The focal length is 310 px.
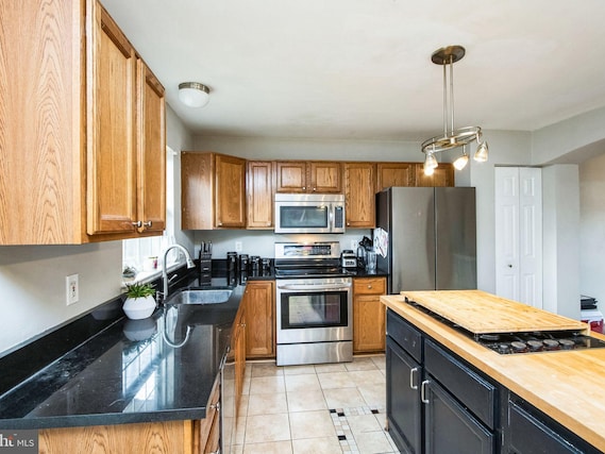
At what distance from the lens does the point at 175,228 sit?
2915mm

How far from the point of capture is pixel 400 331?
1.78 metres

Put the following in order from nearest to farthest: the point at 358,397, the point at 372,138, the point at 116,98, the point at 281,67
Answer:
1. the point at 116,98
2. the point at 281,67
3. the point at 358,397
4. the point at 372,138

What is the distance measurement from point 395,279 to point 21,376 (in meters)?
2.77

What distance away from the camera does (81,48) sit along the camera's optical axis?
2.84 feet

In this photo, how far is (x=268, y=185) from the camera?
11.1 feet

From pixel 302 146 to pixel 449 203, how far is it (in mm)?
1771

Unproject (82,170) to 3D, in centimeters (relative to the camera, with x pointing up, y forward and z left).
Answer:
(16, 88, 63)

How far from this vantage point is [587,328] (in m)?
1.31

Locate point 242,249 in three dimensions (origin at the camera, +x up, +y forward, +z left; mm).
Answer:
(-269, 3678, 715)

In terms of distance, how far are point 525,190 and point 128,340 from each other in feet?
13.2

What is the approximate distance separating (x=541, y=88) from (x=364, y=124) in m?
1.47

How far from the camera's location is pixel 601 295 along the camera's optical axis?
4360 millimetres

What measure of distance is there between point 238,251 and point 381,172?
1.91 m

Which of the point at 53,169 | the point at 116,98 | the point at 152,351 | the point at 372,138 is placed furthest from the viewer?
the point at 372,138

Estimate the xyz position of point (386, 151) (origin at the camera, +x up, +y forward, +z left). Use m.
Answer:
(0.95, 3.82, -1.05)

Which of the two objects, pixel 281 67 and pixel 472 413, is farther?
pixel 281 67

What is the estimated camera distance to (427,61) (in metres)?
1.93

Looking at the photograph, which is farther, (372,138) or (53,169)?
(372,138)

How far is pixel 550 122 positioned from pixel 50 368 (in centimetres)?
434

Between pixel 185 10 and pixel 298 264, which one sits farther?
pixel 298 264

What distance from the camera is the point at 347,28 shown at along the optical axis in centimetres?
161

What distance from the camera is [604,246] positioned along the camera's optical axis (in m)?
4.39
